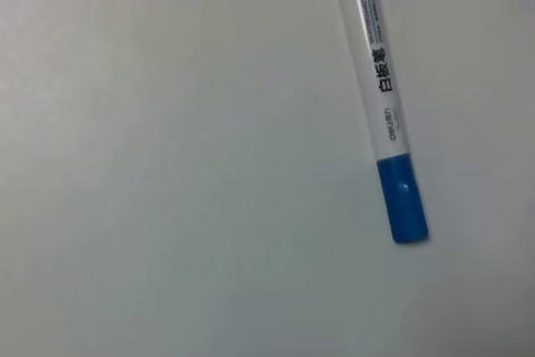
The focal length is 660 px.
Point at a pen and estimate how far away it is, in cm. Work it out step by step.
Position in the image: (365, 24)
Edges: (370, 123), (402, 116)
Size in the image = sqrt((402 - 370)**2 + (123 - 116)**2) = 33 px
Physical size ~ 1.4 cm
Depth = focal length * physical size / size in the image = 660 * 1.4 / 33 = 28.0 cm
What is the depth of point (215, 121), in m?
0.297
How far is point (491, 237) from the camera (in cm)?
31.4
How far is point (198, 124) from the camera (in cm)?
29.7
